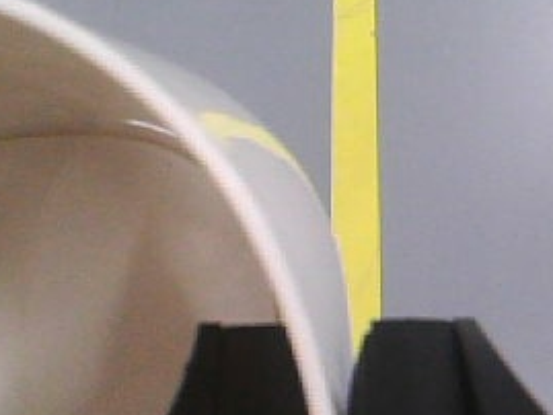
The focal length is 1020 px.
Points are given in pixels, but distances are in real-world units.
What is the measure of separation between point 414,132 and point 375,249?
0.160 metres

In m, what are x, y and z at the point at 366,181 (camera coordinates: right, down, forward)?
(0.108, -0.030, 1.204)

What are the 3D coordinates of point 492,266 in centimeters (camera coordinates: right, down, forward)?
(24.2, 6.6, 113.7)

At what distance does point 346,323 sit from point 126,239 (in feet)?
0.236

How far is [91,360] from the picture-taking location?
183 millimetres

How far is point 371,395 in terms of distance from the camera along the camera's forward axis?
3.84 inches

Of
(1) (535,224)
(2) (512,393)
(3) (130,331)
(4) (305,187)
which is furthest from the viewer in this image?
(1) (535,224)

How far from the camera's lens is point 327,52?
128.7 cm

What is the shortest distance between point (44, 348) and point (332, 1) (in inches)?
46.53

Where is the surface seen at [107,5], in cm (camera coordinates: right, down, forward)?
(-22.5, -27.1, 135.7)

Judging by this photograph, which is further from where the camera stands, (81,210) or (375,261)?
(375,261)

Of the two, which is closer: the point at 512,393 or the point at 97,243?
the point at 512,393

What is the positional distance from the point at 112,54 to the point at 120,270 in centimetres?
7.9

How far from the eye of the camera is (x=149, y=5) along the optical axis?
1.349 metres

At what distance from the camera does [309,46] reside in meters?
1.295

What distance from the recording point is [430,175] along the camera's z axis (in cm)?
119.5

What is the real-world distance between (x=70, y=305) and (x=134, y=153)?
0.030 meters

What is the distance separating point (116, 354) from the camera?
0.182m

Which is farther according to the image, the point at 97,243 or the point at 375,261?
the point at 375,261

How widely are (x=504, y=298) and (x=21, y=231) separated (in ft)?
3.241

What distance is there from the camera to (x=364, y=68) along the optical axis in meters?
1.274

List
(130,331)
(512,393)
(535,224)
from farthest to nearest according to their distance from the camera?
(535,224)
(130,331)
(512,393)

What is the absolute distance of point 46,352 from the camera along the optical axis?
183 mm
